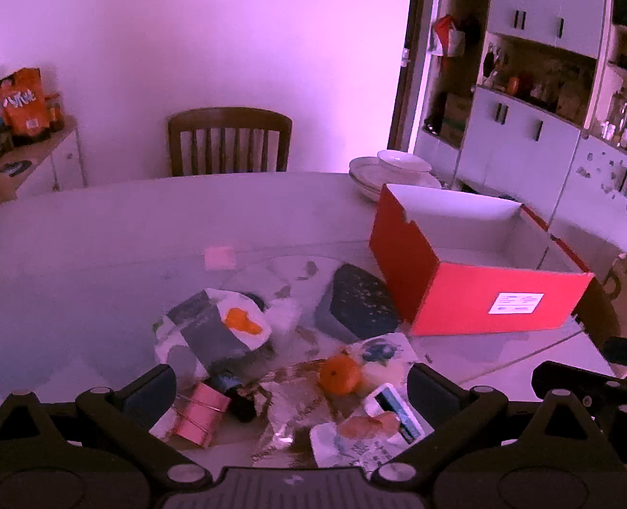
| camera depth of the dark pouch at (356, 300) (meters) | 0.468 |
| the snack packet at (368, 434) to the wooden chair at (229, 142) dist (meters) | 1.420 |
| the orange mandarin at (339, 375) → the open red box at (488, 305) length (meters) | 0.211 |
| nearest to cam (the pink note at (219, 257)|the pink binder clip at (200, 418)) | pink binder clip |
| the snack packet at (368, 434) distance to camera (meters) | 0.288 |
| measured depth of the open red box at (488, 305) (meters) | 0.405 |
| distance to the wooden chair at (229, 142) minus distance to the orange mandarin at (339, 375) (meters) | 1.158 |
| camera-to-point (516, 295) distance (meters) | 0.400 |
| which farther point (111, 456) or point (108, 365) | point (108, 365) |
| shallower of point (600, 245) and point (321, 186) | point (321, 186) |
